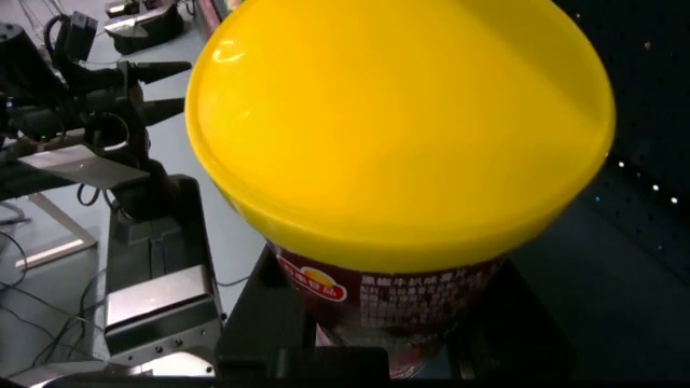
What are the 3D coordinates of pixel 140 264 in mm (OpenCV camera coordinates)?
(-307, 108, 533)

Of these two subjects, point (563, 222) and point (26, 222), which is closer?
point (563, 222)

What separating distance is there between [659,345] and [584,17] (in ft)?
1.055

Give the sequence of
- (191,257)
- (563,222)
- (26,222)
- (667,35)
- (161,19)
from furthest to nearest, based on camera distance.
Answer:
1. (161,19)
2. (26,222)
3. (191,257)
4. (563,222)
5. (667,35)

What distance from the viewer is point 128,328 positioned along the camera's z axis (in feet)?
1.552

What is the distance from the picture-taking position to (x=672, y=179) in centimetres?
33.6

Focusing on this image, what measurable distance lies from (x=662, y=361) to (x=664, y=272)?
0.094m

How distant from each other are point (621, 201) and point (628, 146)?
0.060m

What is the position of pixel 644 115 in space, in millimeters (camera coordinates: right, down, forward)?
(293, -75, 339)

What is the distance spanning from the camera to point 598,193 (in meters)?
0.393

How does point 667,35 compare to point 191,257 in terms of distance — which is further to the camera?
point 191,257

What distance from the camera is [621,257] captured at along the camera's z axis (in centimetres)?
37.3

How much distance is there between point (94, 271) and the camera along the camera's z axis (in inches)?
62.40

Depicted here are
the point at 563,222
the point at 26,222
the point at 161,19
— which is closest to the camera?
the point at 563,222

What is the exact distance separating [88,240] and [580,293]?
6.544 feet

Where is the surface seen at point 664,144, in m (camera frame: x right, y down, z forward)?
(0.306, -0.046, 0.333)

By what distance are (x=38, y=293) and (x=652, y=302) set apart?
2.068 meters

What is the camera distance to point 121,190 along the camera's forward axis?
1.739ft

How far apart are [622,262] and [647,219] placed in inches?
1.99

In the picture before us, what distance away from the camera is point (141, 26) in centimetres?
285.4

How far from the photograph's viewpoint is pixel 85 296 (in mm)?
1505

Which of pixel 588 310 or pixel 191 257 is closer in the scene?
pixel 588 310

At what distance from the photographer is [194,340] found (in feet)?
1.584
